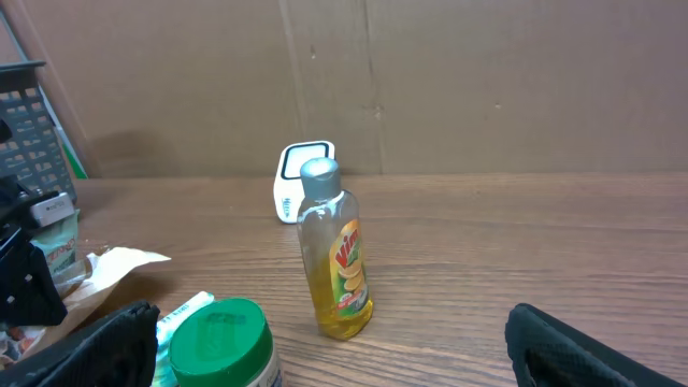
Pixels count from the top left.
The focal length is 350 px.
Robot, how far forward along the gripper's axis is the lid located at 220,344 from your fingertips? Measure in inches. 3.6
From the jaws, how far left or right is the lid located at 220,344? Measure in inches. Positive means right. -3.1
